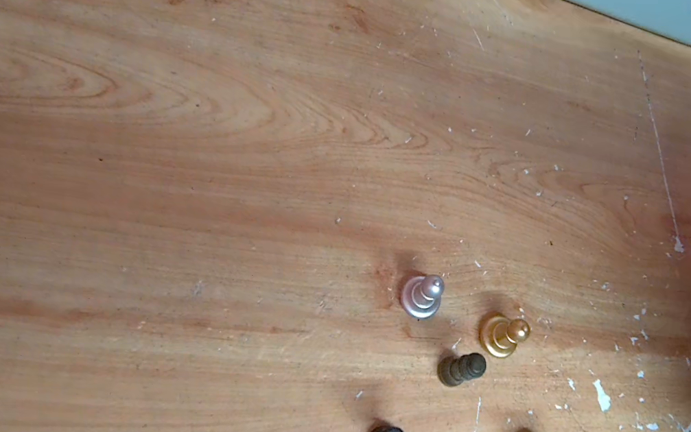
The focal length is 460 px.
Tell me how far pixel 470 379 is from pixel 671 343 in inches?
6.89

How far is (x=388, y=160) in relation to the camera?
12.39 inches

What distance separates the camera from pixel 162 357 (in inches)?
10.19

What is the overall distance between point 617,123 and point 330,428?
0.312 m

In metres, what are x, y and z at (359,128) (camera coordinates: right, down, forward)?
(0.013, -0.053, 0.320)

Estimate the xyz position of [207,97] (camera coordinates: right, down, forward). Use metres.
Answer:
(-0.078, -0.065, 0.313)

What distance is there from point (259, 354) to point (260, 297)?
0.098 ft

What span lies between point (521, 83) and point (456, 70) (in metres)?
0.054

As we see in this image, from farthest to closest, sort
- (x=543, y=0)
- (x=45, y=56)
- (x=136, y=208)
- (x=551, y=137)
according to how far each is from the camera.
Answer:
1. (x=543, y=0)
2. (x=551, y=137)
3. (x=45, y=56)
4. (x=136, y=208)

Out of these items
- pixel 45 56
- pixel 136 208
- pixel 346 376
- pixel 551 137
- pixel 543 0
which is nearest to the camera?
pixel 346 376

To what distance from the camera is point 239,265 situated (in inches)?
11.01

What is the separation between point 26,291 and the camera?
26.4cm

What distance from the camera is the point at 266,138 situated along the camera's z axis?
0.309 m

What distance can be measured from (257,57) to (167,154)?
8.3 cm

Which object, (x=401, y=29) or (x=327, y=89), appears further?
(x=401, y=29)

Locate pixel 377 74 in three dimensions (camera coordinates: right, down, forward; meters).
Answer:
(0.026, -0.091, 0.336)

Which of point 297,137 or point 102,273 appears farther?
point 297,137

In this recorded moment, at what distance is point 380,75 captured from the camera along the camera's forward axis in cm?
33.6

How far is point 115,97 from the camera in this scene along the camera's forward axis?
30.6 centimetres

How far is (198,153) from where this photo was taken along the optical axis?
0.300m

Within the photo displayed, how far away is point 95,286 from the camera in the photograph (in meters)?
0.268

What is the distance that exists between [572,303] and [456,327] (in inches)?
3.52

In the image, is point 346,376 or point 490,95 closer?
point 346,376
